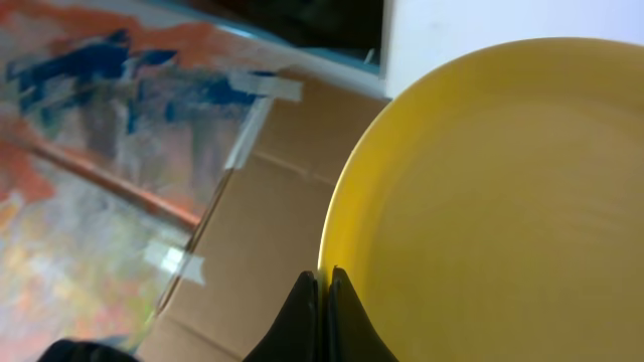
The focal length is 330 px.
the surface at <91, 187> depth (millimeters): 772
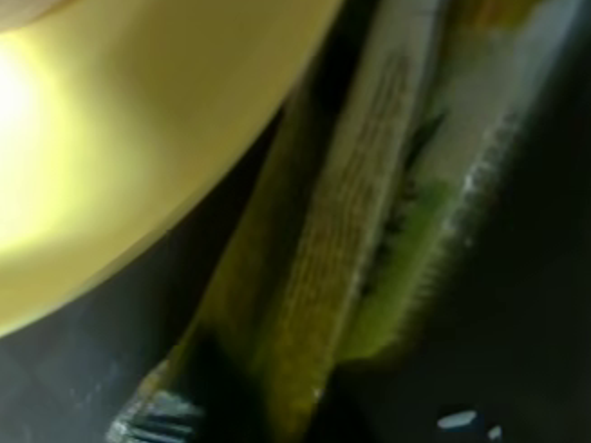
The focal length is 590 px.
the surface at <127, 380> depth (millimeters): 102
